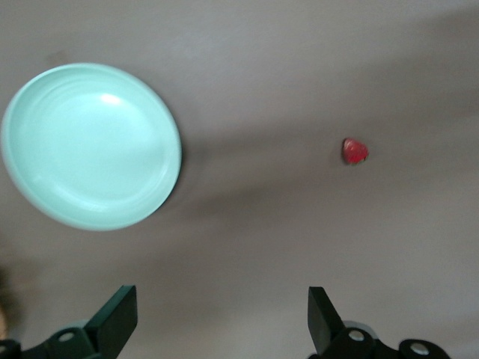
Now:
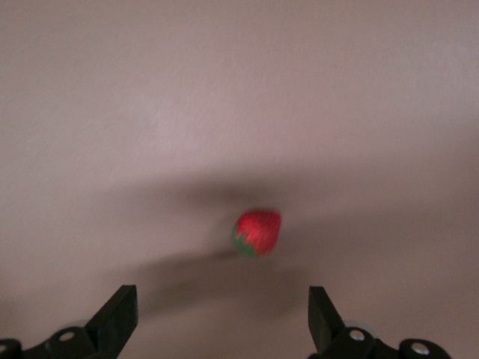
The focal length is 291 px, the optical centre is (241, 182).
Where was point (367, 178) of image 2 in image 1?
[404, 48]
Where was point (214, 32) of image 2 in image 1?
out of view
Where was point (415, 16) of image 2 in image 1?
out of view
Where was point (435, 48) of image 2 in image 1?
out of view
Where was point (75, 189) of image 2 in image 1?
[237, 47]
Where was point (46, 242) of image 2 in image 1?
[219, 79]
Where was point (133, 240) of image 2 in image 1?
[266, 80]
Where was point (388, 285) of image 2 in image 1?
[408, 118]
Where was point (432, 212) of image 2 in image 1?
[442, 73]
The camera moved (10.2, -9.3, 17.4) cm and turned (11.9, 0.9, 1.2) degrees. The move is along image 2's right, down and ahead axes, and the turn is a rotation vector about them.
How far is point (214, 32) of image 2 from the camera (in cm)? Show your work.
Match in image 1: out of view, so can't triangulate
Estimated depth ≈ 20.6 cm
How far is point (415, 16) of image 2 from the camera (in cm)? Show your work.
Match in image 1: out of view, so can't triangulate
Estimated depth ≈ 22.2 cm
